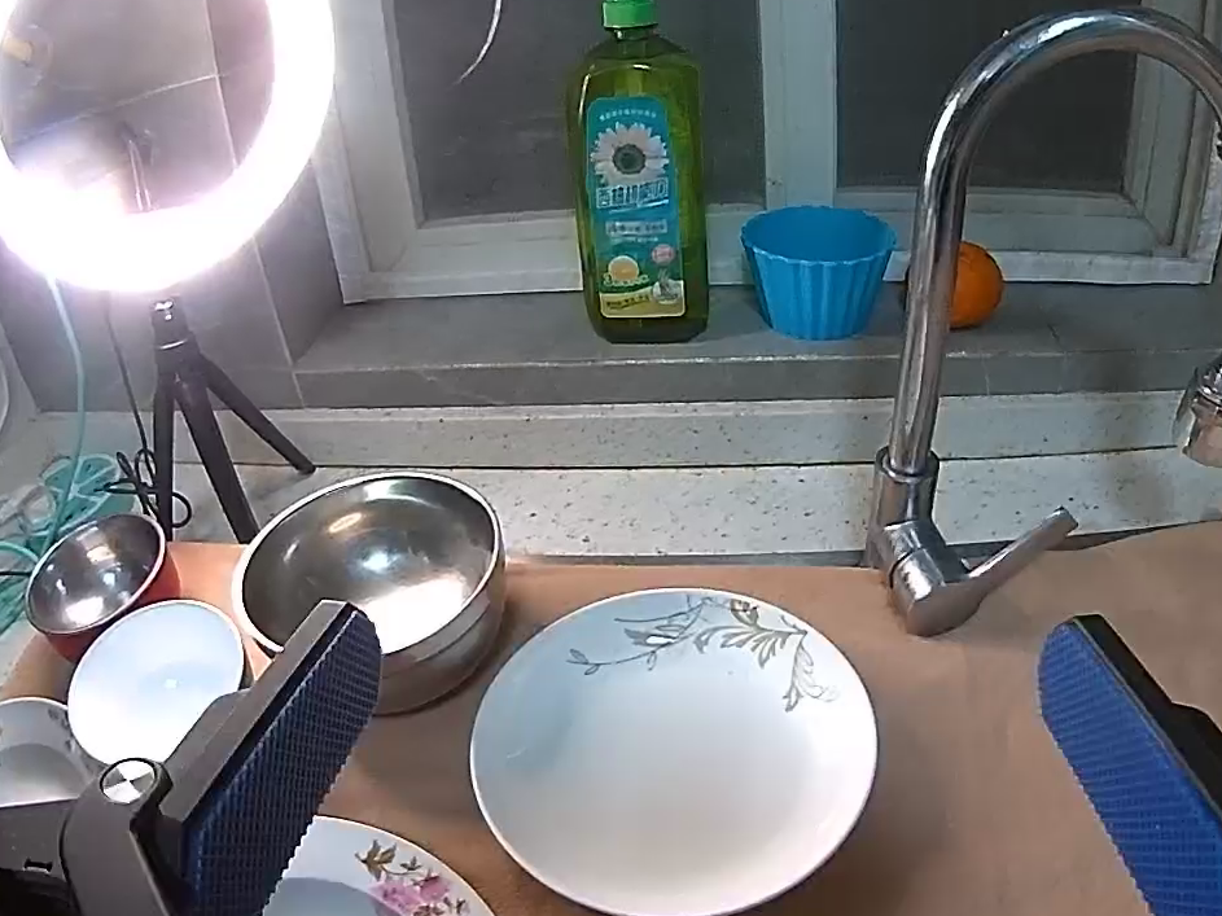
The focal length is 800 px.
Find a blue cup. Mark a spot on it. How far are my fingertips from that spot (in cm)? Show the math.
Where the fingertips would meet: at (711, 607), depth ≈ 12.9 cm
Blue cup: at (815, 272), depth ≈ 53.3 cm
Forward = object depth - fingertip depth = 53.3 - 12.9 = 40.4 cm
Right of the fingertips ≈ 7.4 cm
Down from the fingertips ≈ -11.4 cm
Straight-line distance = √(forward² + right² + down²) = √(40.4² + 7.4² + (-11.4)²) = 42.6 cm
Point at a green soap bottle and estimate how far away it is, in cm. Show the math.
Location: (643, 188)
Opposite edges: (575, 143), (701, 135)
Size in the image = √((701 - 575)² + (143 - 135)²) = 126 px
Actual size ≈ 8.3 cm
Depth = focal length · actual size / size in the image = 800 · 8.3 / 126 = 52.7 cm
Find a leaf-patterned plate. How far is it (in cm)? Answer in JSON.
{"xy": [675, 753], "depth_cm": 35.0}
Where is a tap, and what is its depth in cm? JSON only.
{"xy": [923, 301], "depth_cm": 36.5}
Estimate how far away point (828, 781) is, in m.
0.318
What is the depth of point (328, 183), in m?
0.612
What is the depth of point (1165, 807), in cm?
7.1
